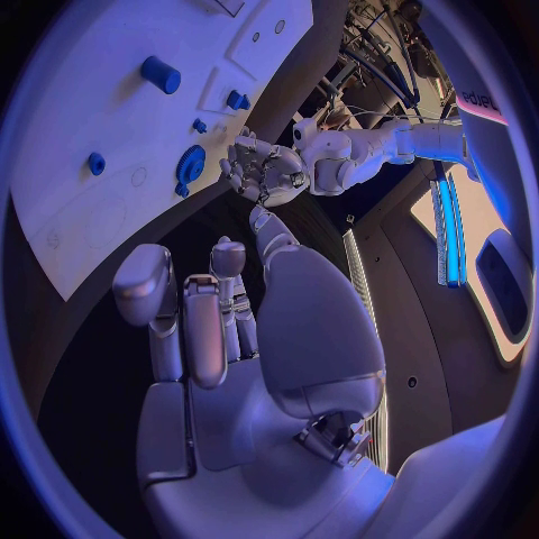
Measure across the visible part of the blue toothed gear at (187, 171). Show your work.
Physical span ≈ 7.7 cm
Endpoints: (177, 192), (200, 146)
Span in pixels = √((200 − 177)² + (192 − 146)²) = 51 px
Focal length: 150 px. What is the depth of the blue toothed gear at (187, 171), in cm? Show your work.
Distance = focal length × physical span ÷ span in pixels = 150 × 7.7 ÷ 51 = 22.6 cm
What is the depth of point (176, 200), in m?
0.258
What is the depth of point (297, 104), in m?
0.475
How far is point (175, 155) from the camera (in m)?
0.178
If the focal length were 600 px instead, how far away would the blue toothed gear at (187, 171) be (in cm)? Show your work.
Distance = focal length × physical span ÷ span in pixels = 600 × 7.7 ÷ 51 = 90.6 cm
